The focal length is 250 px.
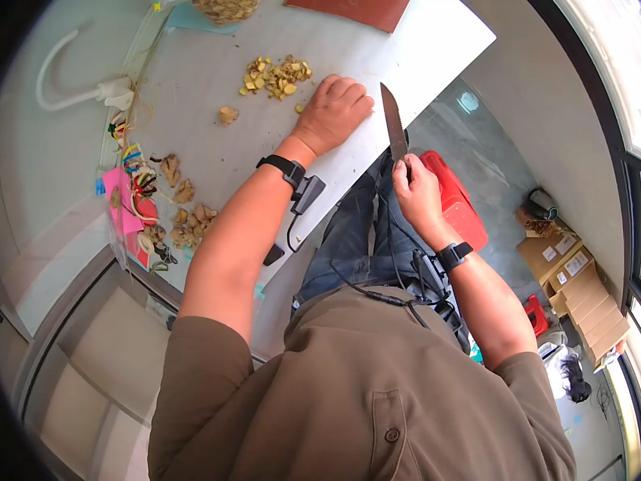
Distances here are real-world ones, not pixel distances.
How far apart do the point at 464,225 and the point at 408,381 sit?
83.3 centimetres

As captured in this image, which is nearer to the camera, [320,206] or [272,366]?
[272,366]

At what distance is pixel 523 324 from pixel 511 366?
75mm

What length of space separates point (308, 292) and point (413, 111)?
0.45 m

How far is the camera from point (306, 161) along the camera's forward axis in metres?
0.38

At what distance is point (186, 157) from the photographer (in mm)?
489

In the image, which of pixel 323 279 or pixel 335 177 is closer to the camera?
pixel 335 177

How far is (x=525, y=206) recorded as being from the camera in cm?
118.5

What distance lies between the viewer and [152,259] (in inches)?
31.12

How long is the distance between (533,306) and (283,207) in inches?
91.56

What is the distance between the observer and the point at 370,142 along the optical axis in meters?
0.41

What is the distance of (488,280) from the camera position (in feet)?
1.00

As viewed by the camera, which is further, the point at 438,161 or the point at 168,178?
the point at 438,161

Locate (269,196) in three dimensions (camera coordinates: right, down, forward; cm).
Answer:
(-7.2, -6.1, 34.1)

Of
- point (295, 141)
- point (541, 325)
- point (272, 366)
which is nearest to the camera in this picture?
point (272, 366)

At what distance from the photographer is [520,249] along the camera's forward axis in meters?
1.34

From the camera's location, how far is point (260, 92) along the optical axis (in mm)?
389

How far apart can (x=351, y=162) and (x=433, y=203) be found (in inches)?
6.78

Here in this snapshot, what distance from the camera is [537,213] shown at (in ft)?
3.41

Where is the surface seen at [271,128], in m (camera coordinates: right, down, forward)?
(-0.098, -0.213, 0.431)

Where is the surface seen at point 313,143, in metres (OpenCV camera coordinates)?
(-0.013, -0.155, 0.374)

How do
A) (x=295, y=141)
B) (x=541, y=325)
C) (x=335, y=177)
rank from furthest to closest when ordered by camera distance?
(x=541, y=325) > (x=335, y=177) > (x=295, y=141)

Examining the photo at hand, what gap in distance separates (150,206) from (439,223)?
0.71 metres
